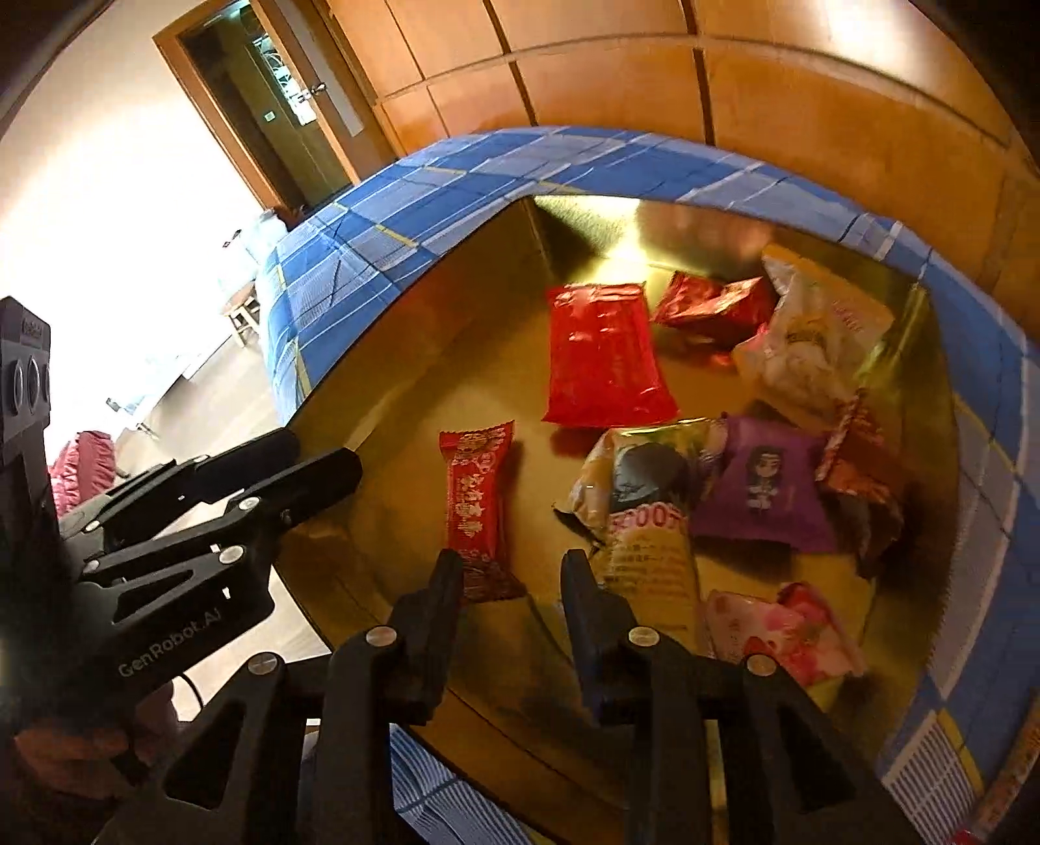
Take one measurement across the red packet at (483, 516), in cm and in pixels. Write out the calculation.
Real size ≈ 7.7 cm
Opposite edges: (476, 430), (490, 601)
Apparent size = √((490 − 476)² + (601 − 430)²) = 172 px
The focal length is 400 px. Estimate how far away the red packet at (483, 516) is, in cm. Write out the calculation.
Depth = focal length × real size ÷ apparent size = 400 × 7.7 ÷ 172 = 17.9 cm
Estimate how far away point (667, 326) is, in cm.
20.7
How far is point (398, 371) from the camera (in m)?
0.23
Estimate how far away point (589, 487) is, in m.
0.15
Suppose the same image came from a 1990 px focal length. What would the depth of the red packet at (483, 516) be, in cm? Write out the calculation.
Depth = focal length × real size ÷ apparent size = 1990 × 7.7 ÷ 172 = 89.1 cm
